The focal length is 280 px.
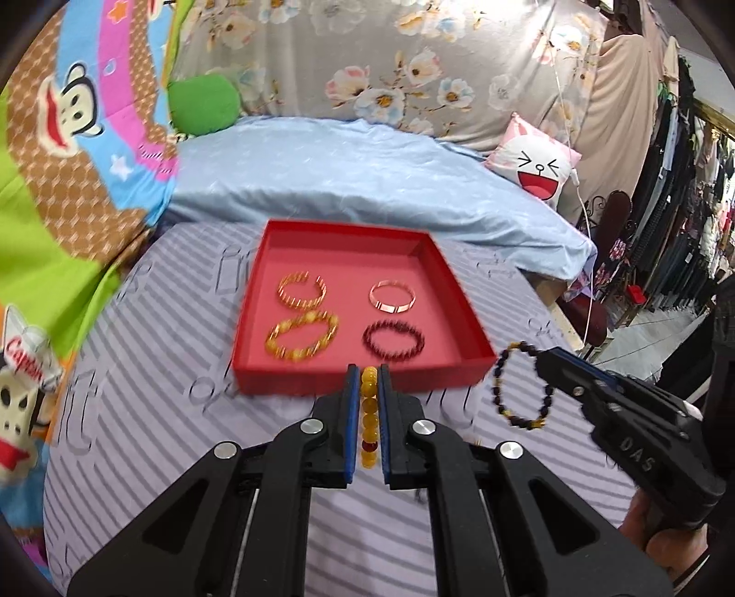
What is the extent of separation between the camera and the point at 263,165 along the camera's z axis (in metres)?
0.568

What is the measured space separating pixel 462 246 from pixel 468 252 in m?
0.018

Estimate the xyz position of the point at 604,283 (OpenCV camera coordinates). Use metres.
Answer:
(1.289, -0.080, 1.139)

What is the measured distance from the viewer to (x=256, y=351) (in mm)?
266

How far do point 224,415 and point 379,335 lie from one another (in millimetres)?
184

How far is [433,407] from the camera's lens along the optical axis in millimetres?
256

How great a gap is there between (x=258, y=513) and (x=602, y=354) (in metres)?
1.658

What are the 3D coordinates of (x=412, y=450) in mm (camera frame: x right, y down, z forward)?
(13, 44, 72)

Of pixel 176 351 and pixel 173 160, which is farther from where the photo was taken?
pixel 173 160

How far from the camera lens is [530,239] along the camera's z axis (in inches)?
24.67

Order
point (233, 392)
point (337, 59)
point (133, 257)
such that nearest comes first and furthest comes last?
1. point (233, 392)
2. point (133, 257)
3. point (337, 59)

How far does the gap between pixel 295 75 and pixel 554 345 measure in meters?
1.250

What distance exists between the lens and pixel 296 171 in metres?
0.565

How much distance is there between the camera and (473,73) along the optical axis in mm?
887

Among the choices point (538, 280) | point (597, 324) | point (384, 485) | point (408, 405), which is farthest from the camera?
point (597, 324)

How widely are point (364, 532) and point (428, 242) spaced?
1.231ft

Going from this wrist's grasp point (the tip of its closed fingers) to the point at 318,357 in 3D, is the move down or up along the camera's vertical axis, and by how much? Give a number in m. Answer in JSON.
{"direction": "down", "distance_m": 0.024}

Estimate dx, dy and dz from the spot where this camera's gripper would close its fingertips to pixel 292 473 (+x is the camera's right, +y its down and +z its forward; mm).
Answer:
(-19, 9, -71)

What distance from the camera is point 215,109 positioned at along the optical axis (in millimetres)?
774

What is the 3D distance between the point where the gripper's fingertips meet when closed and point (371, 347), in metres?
0.165

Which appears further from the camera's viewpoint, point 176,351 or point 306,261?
point 306,261

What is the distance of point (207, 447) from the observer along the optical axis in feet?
0.605

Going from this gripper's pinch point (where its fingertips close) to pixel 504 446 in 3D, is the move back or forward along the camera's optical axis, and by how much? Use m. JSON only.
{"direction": "back", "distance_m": 0.066}

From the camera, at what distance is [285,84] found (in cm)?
88.8

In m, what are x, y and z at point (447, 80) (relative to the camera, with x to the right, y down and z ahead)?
(0.350, -0.954, 0.930)

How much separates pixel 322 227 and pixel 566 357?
1.112 ft
